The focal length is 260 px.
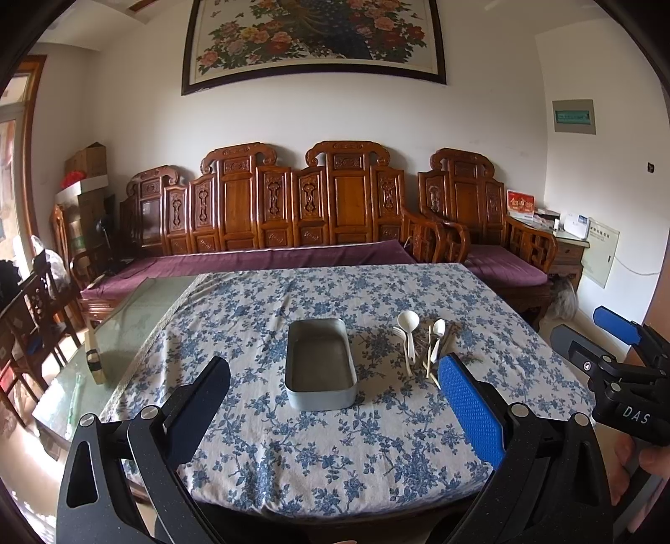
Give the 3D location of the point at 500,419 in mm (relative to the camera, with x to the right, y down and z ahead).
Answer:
(54, 44, 63)

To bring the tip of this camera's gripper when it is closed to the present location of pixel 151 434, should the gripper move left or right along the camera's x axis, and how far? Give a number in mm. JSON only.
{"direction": "left", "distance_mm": 55}

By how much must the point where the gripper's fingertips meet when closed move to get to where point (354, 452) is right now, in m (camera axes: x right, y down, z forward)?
(0.031, 0.221, 0.202)

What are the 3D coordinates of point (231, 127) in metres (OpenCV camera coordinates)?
(-0.670, -1.020, 1.349)

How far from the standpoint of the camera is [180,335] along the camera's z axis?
58.6cm

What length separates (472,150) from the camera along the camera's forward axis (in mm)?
1449

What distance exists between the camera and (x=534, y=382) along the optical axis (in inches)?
15.84

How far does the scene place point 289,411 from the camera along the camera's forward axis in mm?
406

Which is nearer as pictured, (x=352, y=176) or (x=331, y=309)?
(x=331, y=309)

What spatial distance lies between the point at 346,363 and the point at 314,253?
3.160ft

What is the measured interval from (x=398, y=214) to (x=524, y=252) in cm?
88.7

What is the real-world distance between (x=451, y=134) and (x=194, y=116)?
175.2 centimetres

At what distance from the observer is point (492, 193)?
4.938ft

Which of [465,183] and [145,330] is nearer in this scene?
[145,330]

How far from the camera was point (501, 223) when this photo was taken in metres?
1.55

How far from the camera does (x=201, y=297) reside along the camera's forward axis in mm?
769

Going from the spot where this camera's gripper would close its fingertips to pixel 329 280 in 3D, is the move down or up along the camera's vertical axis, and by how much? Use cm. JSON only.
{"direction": "up", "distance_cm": 4.8}

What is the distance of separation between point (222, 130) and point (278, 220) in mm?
747

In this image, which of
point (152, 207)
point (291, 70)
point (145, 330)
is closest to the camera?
point (145, 330)

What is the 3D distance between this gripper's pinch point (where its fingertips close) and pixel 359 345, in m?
0.45

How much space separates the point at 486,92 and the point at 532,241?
1146 mm

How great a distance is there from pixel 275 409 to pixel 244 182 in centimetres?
143.2

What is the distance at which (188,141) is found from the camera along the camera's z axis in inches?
53.11

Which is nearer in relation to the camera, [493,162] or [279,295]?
[279,295]

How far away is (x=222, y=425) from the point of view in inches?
14.39

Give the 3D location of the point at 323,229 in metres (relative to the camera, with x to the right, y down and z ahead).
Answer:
(-0.065, -0.337, 1.542)

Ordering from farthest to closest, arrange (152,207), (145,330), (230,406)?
(152,207)
(145,330)
(230,406)
